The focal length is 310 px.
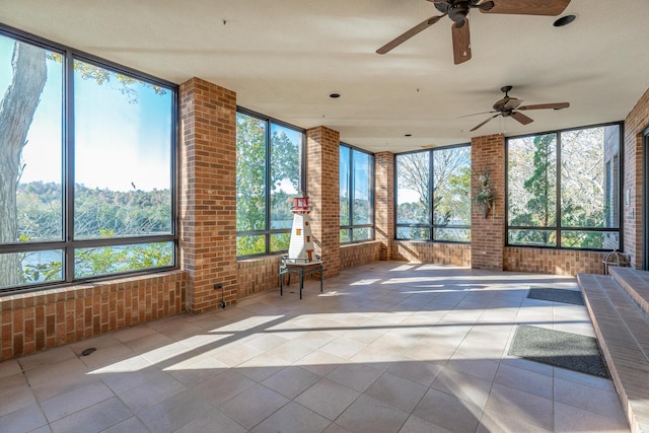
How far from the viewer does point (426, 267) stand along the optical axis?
7.27 meters

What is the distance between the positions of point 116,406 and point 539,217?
760 centimetres

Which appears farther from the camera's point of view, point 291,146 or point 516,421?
point 291,146

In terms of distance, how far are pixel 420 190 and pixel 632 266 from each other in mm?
4299

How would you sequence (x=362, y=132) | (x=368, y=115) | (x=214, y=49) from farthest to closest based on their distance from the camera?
(x=362, y=132) → (x=368, y=115) → (x=214, y=49)

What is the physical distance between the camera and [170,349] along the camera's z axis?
2939 millimetres

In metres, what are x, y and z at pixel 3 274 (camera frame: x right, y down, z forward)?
(-3.00, 0.54, 2.88)

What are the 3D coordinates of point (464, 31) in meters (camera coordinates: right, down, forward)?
(1.10, -1.44, 2.41)

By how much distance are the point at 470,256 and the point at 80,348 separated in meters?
7.26

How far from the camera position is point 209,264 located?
4.08 m

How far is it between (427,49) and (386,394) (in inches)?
126

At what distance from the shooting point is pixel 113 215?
11.9ft

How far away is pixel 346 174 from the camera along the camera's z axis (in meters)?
7.60

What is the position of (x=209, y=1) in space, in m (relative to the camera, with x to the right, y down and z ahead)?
(-0.93, -1.74, 2.50)

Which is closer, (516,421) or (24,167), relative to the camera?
(516,421)

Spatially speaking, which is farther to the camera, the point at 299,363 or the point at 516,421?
the point at 299,363

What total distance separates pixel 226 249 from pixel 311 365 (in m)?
2.25

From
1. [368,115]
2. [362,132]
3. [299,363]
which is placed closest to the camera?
[299,363]

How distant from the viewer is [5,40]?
2893mm

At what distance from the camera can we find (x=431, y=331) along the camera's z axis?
11.0 ft

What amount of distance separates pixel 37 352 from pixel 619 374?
4819 millimetres

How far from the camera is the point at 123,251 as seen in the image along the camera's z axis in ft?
12.0

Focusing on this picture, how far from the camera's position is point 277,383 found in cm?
235
